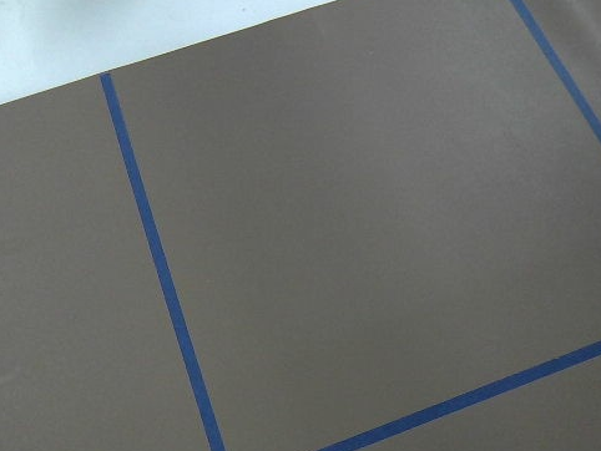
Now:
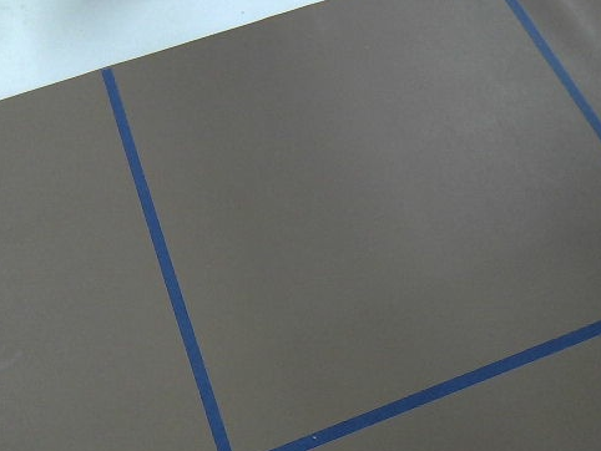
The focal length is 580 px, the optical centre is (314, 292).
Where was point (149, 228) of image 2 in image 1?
[148, 241]
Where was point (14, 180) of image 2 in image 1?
[12, 189]
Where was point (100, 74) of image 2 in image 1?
[98, 79]
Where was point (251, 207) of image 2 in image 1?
[251, 220]
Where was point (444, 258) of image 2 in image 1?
[446, 274]
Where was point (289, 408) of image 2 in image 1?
[289, 426]
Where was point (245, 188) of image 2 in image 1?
[245, 200]
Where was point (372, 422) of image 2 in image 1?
[371, 442]
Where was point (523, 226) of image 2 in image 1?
[526, 241]
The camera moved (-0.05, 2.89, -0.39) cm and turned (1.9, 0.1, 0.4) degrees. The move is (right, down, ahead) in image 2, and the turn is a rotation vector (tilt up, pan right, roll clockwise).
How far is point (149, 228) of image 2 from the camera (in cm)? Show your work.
Match in image 1: (148, 241)
Lens distortion: small
With the camera's turn undone = (148, 241) rotated by (-1.9, -0.1, -0.4) degrees = (147, 261)
Shift in y = 261 − 228 = 33 px
Pixels from centre = 261 − 292 = -31 px
Depth = (focal length × move down − pixels from centre × move ahead) ÷ shift = (580 × 2.89 − (-31) × (-0.39)) ÷ 33 = (1676.2 − 12.09) ÷ 33 = 1664.11 ÷ 33 = 50.4 cm
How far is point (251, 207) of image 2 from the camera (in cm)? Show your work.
Match in image 1: (251, 220)
Lens distortion: small
With the camera's turn undone = (251, 220) rotated by (-1.9, -0.1, -0.4) degrees = (250, 240)
Shift in y = 240 − 207 = 33 px
Pixels from centre = 240 − 292 = -52 px
Depth = (focal length × move down − pixels from centre × move ahead) ÷ shift = (580 × 2.89 − (-52) × (-0.39)) ÷ 33 = (1676.2 − 20.28) ÷ 33 = 1655.92 ÷ 33 = 50.2 cm
